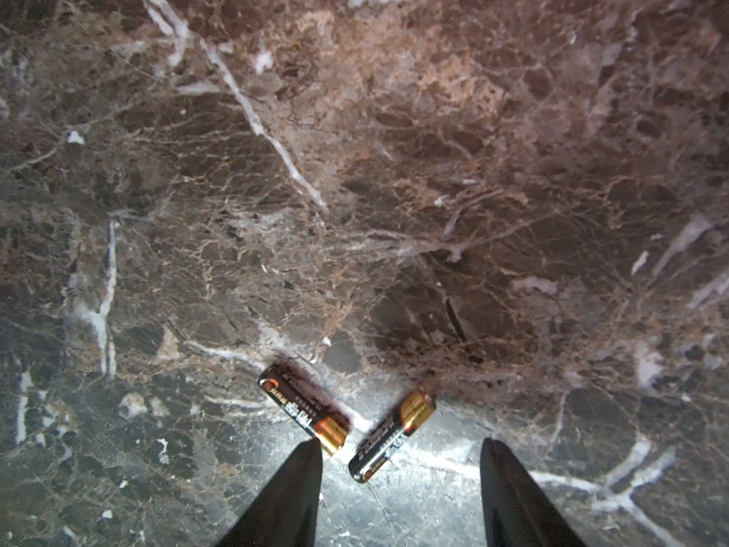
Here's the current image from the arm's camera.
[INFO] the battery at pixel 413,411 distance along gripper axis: 2 cm
